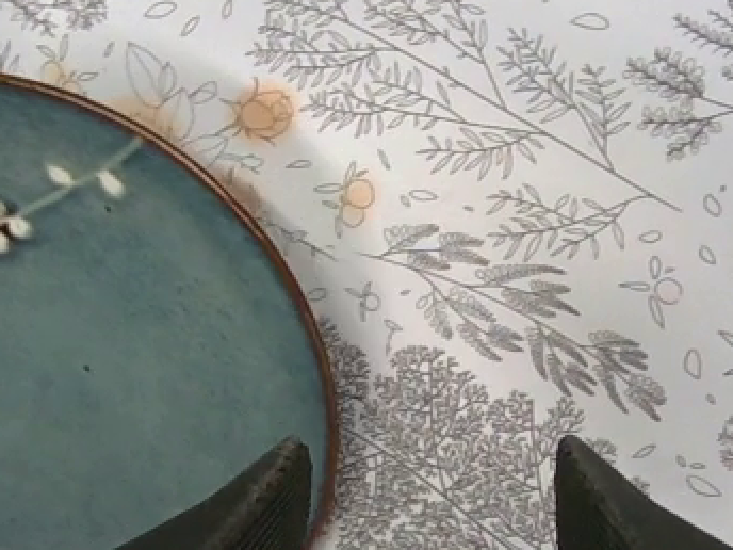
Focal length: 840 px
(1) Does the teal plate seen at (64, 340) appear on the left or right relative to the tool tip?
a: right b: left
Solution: b: left
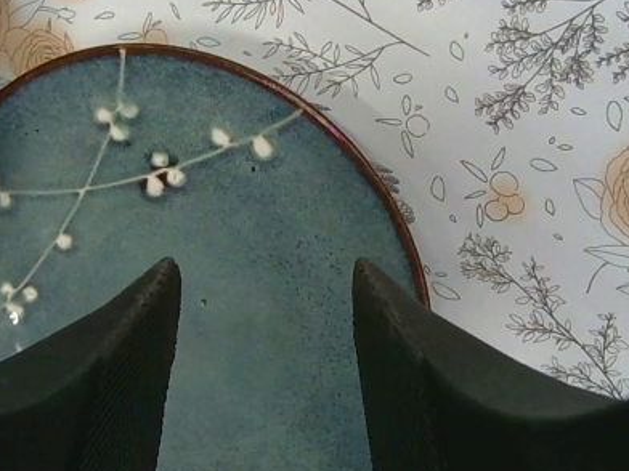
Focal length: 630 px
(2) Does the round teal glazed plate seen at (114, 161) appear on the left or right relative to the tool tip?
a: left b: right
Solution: a: left
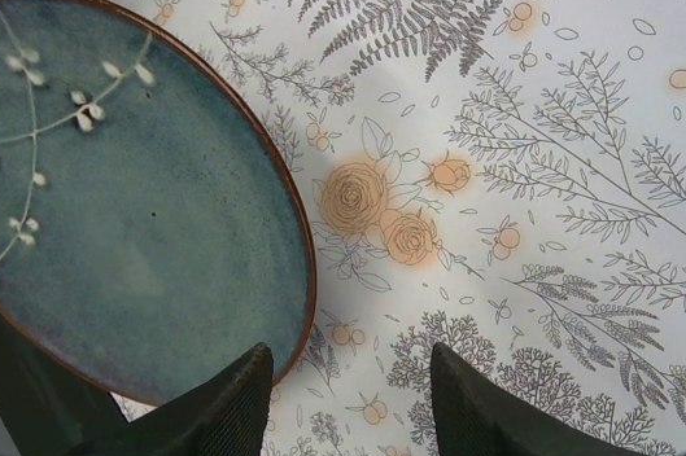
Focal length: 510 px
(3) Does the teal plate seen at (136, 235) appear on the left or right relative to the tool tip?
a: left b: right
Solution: a: left
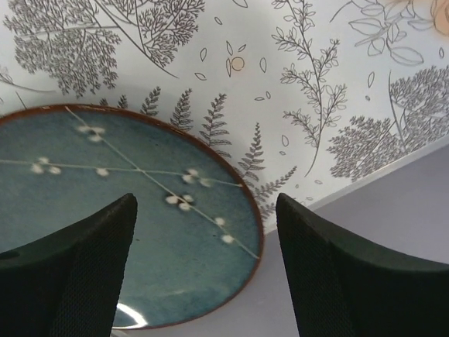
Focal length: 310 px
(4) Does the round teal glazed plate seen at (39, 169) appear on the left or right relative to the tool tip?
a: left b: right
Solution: a: left
